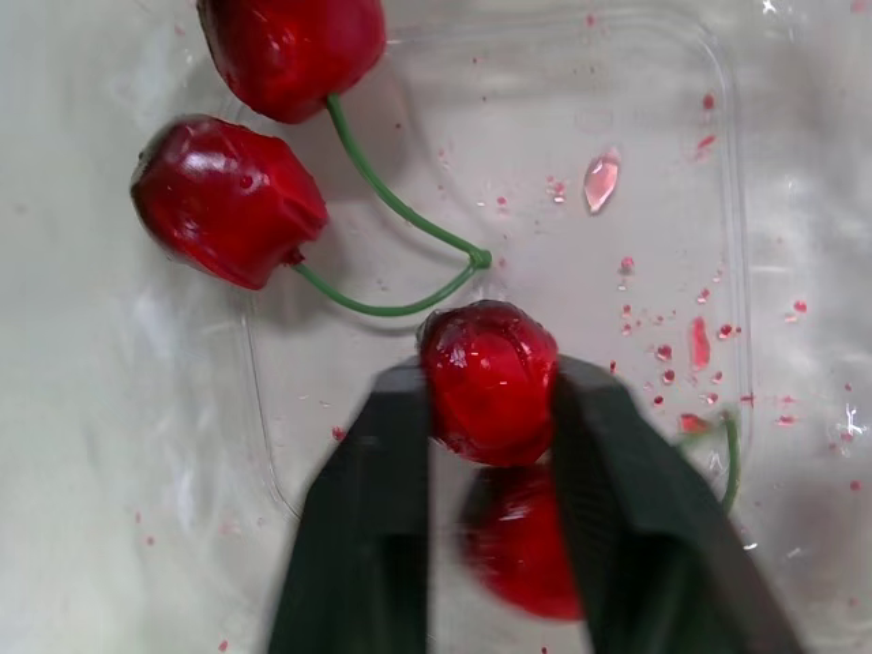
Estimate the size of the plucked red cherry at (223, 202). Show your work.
True span ≈ 2.8 cm
Opposite edges: (185, 260), (268, 137)
Span in the image = √((268 - 185)² + (260 - 137)²) = 148 px
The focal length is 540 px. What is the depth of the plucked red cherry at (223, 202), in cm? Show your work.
Depth = focal length · true span / span in the image = 540 · 2.8 / 148 = 10.2 cm
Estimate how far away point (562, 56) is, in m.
0.11
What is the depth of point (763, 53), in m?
0.11
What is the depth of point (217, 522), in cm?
12.5
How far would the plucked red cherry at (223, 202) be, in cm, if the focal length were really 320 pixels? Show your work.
Depth = focal length · true span / span in the image = 320 · 2.8 / 148 = 6.1 cm
